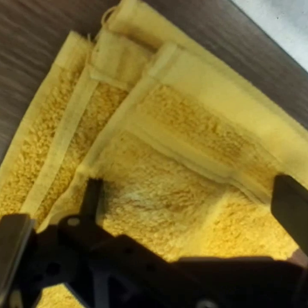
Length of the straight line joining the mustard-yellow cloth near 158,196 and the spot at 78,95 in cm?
Approx. 6.2 cm.
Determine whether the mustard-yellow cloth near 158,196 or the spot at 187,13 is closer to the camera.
The spot at 187,13.
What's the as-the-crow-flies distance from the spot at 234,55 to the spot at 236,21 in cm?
Approx. 1.4 cm.
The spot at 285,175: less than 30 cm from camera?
Yes.
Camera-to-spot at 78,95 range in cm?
Approx. 13.2 cm.
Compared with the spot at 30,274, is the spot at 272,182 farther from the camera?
Yes.
